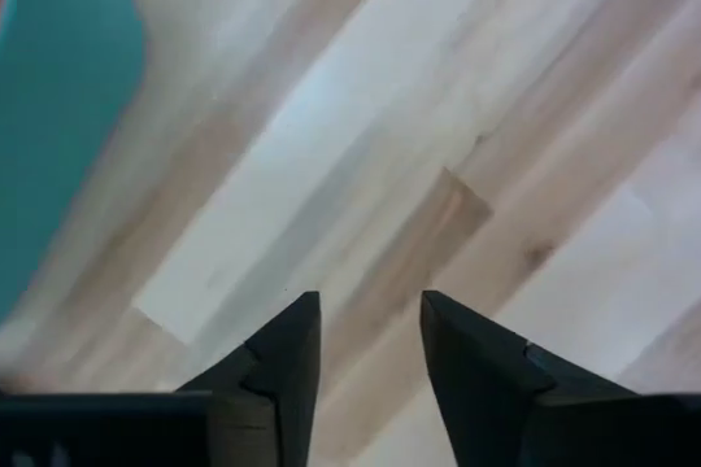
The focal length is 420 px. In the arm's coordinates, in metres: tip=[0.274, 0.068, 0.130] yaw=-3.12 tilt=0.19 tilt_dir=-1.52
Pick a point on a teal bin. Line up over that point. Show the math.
Teal bin: at (30, 155)
Where the gripper would land: (352, 233)
Error right in the image ≈ -0.128 m
Error up in the image ≈ 0.043 m
Image right, in the arm's axes = (cos(yaw), sin(yaw)) = (cos(-3.12), sin(-3.12)) = (-1.000, -0.022)
Image up, in the arm's axes = (-sin(yaw), cos(yaw)) = (0.022, -1.000)
Move = error right × image right + error up × image up = -0.128 × (-1.000, -0.022) + 0.043 × (0.022, -1.000) = (0.129, -0.040) m
Goal = tip + move = (0.274, 0.068) + (0.129, -0.040) = (0.403, 0.028) m
Length of the move = √(0.129² + (-0.040)²) = 0.135 m
Lined up already (within 0.02 m)? 0.135 ≥ 0.02, so no
